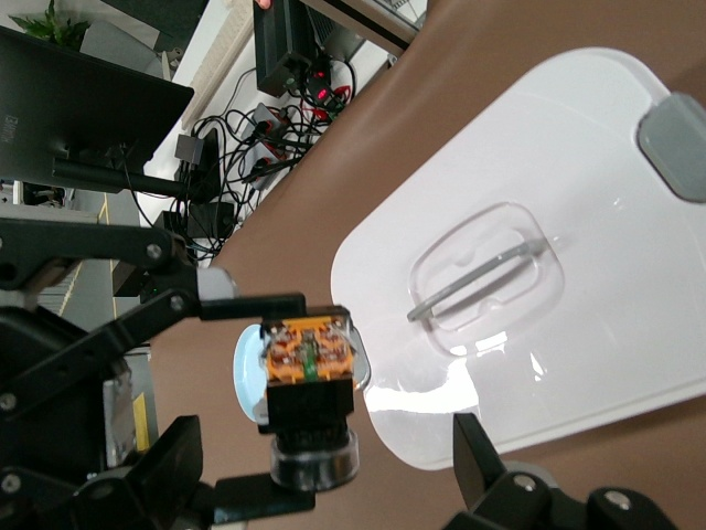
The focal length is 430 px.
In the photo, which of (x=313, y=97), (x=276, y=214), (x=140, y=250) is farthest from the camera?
(x=276, y=214)

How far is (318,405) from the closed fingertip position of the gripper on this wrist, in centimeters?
0.9

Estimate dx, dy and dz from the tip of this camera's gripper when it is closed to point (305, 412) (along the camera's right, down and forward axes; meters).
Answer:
(-0.009, -0.002, 0.006)

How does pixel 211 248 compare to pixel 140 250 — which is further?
pixel 211 248

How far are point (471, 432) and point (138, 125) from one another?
3.200 feet

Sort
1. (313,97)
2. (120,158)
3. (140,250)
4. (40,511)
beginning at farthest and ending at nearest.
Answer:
(120,158)
(313,97)
(140,250)
(40,511)

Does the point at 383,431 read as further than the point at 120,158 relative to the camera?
No

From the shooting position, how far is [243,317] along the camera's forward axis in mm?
178

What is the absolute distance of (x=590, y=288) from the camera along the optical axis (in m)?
0.273

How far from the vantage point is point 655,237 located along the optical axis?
24.8cm

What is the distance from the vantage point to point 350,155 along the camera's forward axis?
0.673m

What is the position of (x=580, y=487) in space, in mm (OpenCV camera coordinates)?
(217, 213, 408)

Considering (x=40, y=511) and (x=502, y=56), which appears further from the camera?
(x=502, y=56)

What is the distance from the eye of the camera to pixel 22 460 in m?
0.159

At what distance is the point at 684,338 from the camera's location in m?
0.236

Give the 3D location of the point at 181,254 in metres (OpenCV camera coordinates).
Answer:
(-0.072, -0.005, 0.177)

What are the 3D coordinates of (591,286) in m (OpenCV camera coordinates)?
(0.152, 0.013, 0.273)

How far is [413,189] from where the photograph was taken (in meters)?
0.387

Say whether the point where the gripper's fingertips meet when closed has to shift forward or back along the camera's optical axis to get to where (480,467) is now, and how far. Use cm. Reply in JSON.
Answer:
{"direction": "back", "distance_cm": 4.9}

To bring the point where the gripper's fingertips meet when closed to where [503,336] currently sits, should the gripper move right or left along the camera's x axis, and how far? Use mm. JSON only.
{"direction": "right", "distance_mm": 120}

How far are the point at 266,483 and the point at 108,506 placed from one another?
0.092 metres

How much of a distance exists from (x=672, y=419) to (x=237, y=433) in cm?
77.9

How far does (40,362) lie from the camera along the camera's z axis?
6.36 inches

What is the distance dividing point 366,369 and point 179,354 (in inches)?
35.54

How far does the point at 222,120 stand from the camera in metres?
1.042

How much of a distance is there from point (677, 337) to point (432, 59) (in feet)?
1.489

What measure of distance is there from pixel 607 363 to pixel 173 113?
2.994 ft
